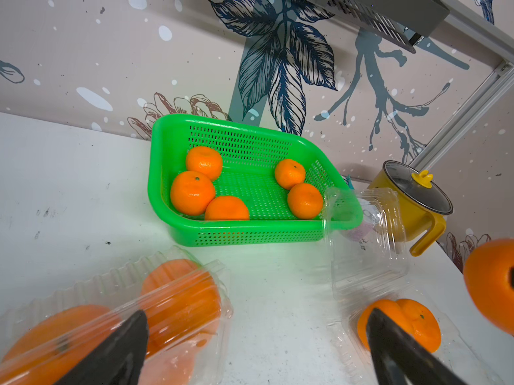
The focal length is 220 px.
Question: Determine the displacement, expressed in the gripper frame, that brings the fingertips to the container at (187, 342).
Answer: 50mm left, then 79mm down, then 38mm forward

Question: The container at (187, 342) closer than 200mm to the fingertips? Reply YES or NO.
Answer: YES

